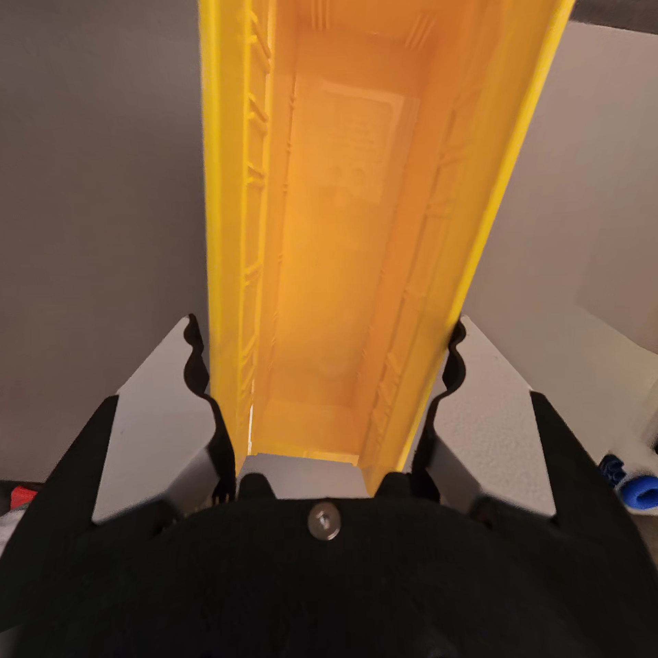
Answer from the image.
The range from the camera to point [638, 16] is 214 millimeters.
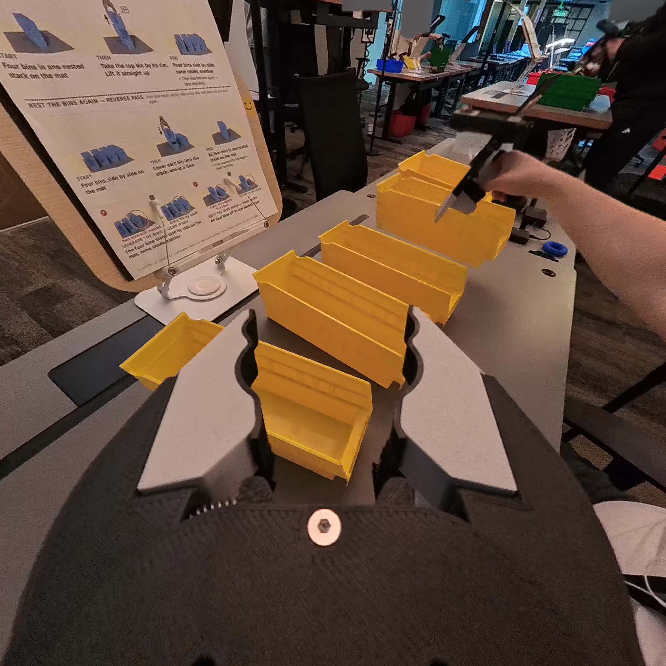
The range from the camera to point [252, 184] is 488 millimeters.
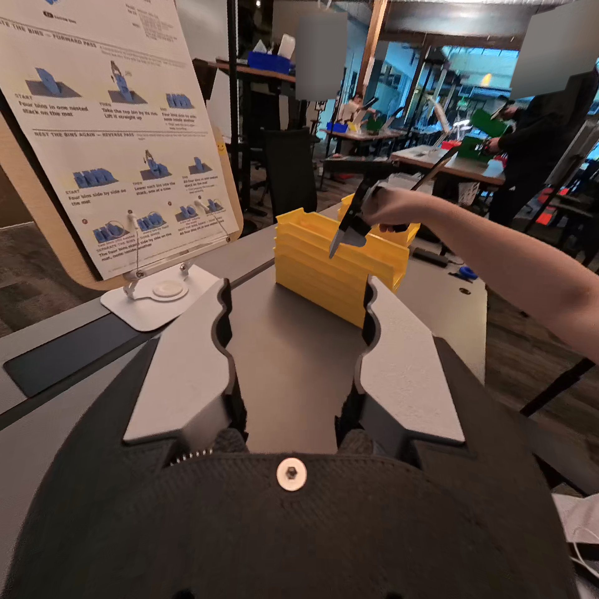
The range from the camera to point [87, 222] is 347 millimeters.
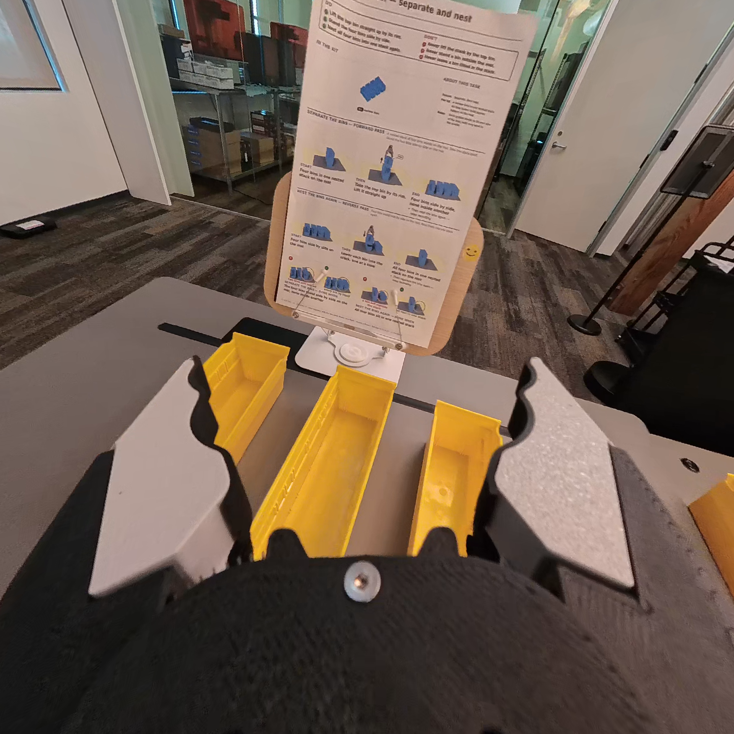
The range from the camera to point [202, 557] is 62 millimeters.
